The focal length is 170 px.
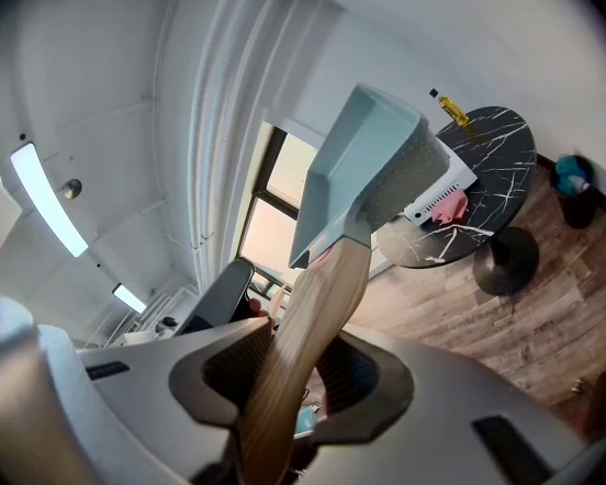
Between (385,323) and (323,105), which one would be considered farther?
(385,323)

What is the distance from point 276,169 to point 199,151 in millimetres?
887

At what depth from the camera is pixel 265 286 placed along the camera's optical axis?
3635mm

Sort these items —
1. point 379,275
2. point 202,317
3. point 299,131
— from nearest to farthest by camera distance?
1. point 202,317
2. point 299,131
3. point 379,275

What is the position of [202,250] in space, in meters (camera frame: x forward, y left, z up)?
(2.026, 1.347, -0.113)

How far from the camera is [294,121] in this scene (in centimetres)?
111.8

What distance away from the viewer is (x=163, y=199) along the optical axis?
2091 millimetres

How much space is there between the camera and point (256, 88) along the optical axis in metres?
1.008

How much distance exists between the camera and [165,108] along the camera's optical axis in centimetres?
113.2

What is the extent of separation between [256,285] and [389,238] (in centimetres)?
354.0

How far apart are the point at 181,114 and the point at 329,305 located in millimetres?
2076

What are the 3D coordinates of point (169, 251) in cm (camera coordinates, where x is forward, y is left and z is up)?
(304.3, 291.1, -21.2)

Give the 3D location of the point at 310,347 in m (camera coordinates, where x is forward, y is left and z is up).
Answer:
(0.073, -0.004, -0.051)

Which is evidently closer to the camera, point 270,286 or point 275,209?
point 275,209

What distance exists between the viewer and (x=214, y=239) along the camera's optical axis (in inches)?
89.20

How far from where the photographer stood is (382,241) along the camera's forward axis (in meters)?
0.737

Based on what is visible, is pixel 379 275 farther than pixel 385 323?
Yes

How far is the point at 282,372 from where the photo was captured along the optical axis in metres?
0.071

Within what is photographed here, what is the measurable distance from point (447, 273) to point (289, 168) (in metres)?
1.719

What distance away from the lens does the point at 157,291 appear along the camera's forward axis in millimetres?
3044

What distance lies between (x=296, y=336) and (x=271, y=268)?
10.205 ft

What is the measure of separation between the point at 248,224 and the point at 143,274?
245.6 cm

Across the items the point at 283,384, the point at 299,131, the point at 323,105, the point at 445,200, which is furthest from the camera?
the point at 299,131
